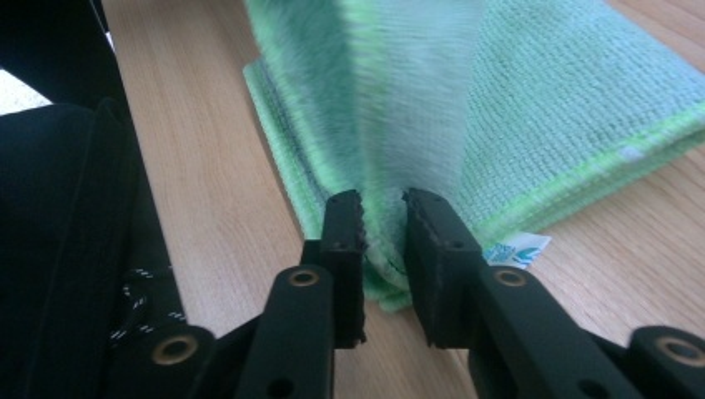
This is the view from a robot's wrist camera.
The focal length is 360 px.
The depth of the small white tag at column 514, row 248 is 9.1 centimeters.
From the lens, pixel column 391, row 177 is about 9.6 centimeters away.
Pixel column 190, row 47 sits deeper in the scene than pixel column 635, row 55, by 9.7 centimeters.
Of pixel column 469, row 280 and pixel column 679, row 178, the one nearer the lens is pixel column 469, row 280.
